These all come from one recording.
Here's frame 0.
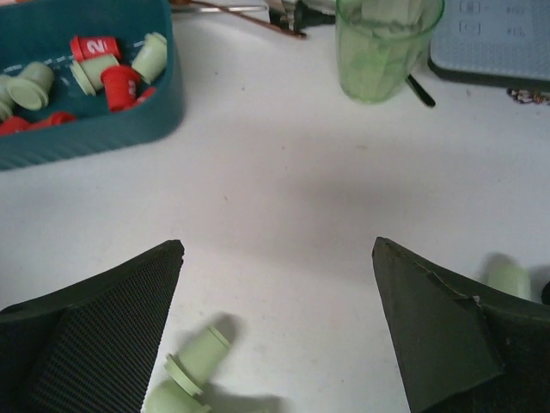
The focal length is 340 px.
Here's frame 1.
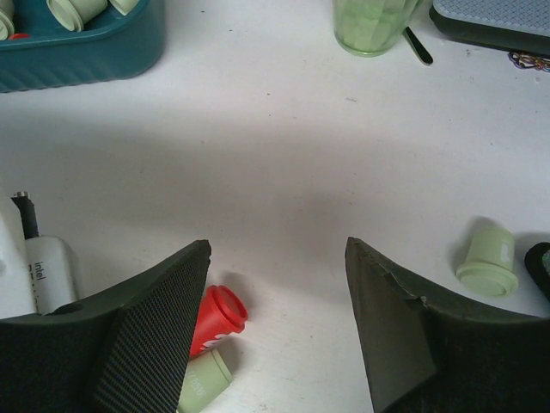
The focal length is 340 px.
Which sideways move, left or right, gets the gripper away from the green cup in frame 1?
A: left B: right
A: left

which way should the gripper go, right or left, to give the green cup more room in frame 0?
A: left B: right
B: right

